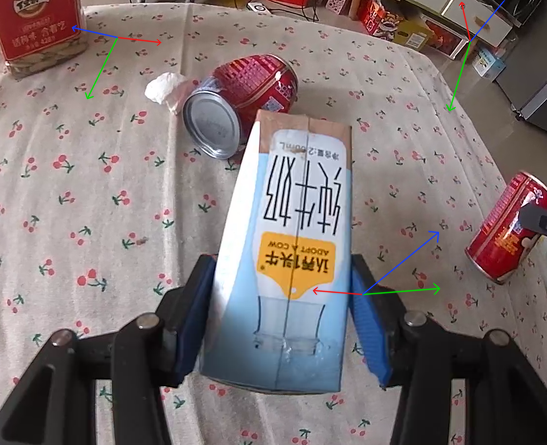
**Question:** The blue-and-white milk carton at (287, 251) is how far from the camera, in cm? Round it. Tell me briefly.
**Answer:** Maybe 10 centimetres.

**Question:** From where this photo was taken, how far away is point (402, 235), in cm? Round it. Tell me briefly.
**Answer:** I'd say 23 centimetres.

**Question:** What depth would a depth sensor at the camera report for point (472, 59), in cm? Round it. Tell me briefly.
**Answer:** Maybe 128 centimetres.

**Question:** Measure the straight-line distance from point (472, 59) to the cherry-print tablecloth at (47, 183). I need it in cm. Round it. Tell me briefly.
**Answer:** approx 195 centimetres

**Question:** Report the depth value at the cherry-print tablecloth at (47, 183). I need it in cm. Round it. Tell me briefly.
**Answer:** Its depth is about 16 centimetres.

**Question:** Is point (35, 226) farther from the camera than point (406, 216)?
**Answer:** no

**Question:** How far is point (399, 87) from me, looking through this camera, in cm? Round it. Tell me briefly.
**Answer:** About 31 centimetres.

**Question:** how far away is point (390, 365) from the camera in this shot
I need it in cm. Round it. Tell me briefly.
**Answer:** Maybe 7 centimetres.

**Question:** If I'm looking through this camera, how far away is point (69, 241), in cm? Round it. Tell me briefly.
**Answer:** Its depth is about 15 centimetres.

